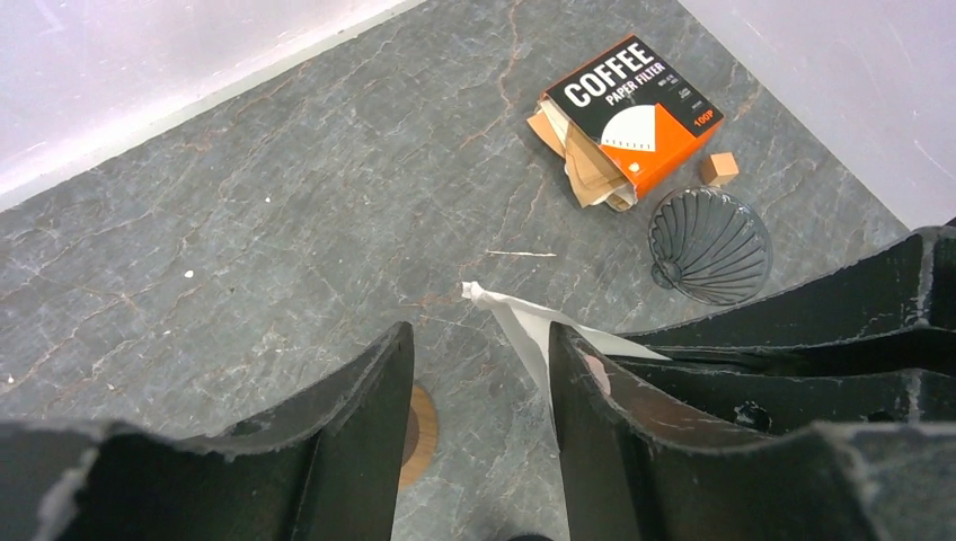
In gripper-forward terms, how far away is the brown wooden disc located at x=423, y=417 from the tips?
Around 0.086 m forward.
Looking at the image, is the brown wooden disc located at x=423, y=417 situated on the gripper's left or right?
The answer is left.
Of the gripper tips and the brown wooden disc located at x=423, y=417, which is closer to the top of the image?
The gripper tips are closer to the top edge than the brown wooden disc located at x=423, y=417.
